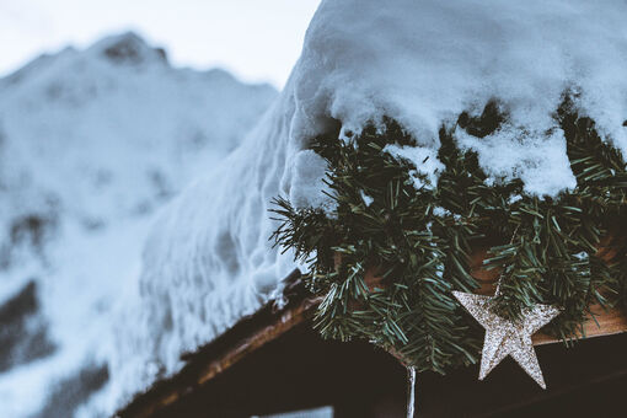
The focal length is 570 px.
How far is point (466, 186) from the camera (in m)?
0.65
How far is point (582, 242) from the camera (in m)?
0.64
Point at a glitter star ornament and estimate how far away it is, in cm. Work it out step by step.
Pixel: (508, 333)
Edges: (454, 291), (545, 384)
Apparent size = √((545 − 454)² + (384 − 291)²) = 130 px
Real size ≈ 15.0 cm
Depth = focal length × real size / apparent size = 570 × 15.0 / 130 = 65.8 cm
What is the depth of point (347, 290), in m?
0.65
